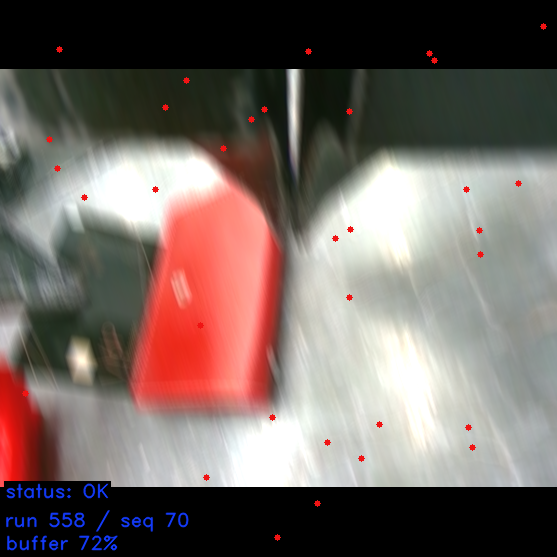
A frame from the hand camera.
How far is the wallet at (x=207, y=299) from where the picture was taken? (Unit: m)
Somewhere near 0.185 meters.
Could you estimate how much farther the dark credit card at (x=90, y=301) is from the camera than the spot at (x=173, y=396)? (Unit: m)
It's 0.033 meters deeper.
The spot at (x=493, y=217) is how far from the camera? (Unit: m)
Maybe 0.142 meters.
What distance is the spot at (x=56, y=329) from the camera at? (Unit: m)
Looks like 0.196 meters.
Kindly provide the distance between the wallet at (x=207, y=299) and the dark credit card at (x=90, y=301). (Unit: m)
0.065 meters
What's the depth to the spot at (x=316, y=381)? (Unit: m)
It's 0.158 meters away.
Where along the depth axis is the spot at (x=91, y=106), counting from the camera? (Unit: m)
Estimated at 0.032 meters.
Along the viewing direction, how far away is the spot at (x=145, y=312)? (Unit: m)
It's about 0.216 meters away.
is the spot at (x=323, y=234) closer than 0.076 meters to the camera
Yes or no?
no
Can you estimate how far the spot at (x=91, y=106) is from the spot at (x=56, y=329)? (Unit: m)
About 0.190 meters, straight-line.
